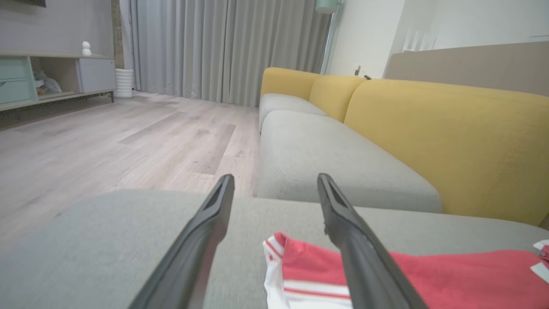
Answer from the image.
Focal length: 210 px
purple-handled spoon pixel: not in frame
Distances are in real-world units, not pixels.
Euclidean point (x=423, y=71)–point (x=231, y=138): 1.5 m
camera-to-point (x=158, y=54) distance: 3.2 m
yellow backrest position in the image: (x=450, y=142)
